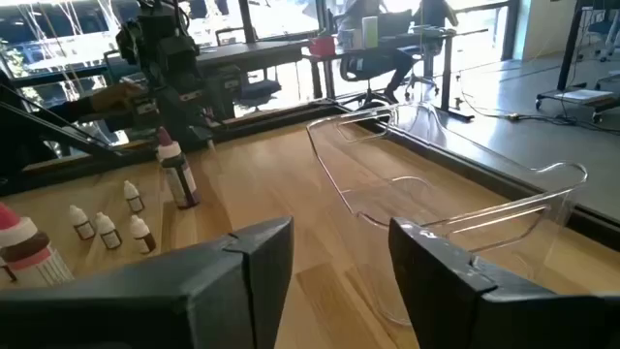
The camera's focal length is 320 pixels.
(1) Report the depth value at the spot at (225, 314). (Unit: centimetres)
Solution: roughly 4.8cm
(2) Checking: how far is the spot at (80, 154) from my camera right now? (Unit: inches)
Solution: roughly 26.2in
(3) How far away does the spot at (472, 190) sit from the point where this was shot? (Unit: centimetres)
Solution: roughly 40.6cm
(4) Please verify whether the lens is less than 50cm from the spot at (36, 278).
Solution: yes
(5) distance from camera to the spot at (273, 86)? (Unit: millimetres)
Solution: roughly 2574mm
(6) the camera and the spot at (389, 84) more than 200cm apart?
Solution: yes
